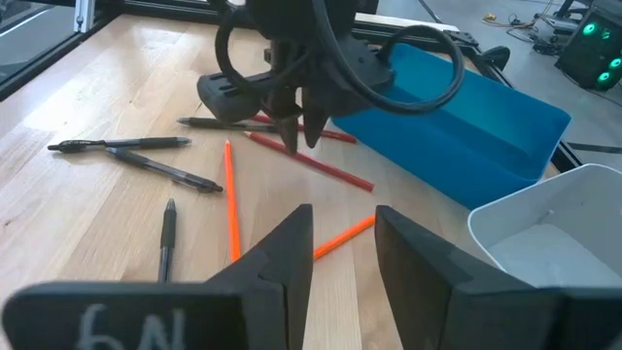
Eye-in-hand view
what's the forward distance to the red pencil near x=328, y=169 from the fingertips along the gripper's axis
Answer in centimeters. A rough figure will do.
24
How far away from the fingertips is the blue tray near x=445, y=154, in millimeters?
259
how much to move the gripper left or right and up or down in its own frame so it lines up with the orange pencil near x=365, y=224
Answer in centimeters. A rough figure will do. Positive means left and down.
(-4, 10)
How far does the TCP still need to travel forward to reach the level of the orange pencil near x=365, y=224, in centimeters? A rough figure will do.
18
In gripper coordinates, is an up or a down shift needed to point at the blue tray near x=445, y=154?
down
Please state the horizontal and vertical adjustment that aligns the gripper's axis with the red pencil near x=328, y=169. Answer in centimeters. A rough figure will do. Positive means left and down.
(-1, 7)
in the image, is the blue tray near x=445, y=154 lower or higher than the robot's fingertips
higher
